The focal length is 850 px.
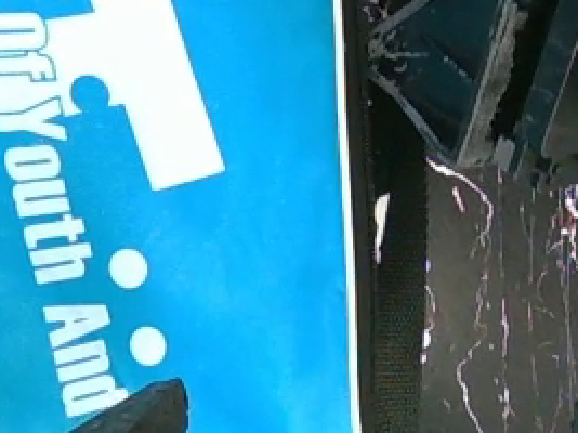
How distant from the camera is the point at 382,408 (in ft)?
1.03

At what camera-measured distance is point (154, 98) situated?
0.27 meters

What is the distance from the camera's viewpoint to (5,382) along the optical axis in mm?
241

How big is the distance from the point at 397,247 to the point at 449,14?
0.09 meters

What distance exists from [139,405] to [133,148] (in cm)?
14.6

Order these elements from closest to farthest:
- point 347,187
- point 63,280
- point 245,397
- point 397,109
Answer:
point 63,280, point 245,397, point 347,187, point 397,109

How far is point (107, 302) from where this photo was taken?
0.26m

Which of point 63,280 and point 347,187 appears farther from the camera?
point 347,187

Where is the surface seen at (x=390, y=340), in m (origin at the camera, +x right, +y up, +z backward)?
(0.039, -0.048, -0.319)

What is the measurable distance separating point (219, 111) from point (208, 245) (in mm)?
43

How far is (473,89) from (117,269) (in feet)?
0.39

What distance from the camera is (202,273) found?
27.1 cm

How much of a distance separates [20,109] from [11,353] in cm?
6.9

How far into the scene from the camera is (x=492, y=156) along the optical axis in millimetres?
253

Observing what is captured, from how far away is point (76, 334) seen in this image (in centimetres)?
25.1

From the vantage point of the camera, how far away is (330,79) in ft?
0.98

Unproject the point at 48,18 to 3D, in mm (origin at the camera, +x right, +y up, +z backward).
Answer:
(-68, 56, -258)

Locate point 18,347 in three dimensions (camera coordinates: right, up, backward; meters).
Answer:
(-0.075, -0.037, -0.244)

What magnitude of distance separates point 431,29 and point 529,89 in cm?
5.4

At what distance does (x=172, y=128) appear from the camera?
27.2 centimetres

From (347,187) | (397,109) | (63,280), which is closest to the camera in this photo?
(63,280)

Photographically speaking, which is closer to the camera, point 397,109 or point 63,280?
point 63,280
